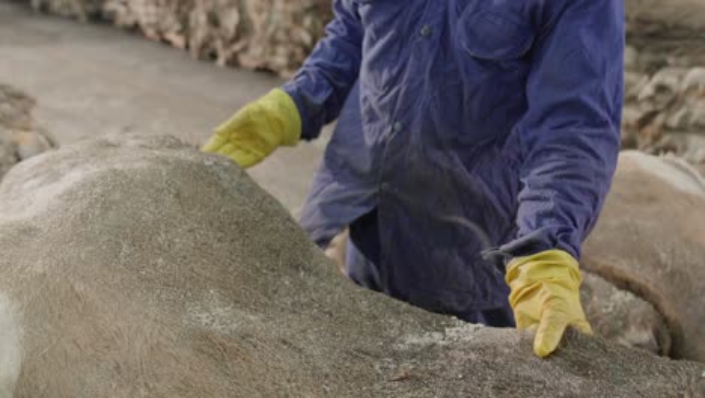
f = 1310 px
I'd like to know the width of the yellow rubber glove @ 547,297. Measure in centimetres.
It's about 11.0 centimetres across.
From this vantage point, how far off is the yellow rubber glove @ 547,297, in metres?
Approximately 2.020 metres.
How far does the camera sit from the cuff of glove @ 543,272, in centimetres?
The cuff of glove @ 543,272 sits about 208.0 centimetres away.
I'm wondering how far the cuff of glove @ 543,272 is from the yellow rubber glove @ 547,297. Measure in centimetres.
Estimated: 7.0 centimetres.
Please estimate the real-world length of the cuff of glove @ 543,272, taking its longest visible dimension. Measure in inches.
4.7 inches.
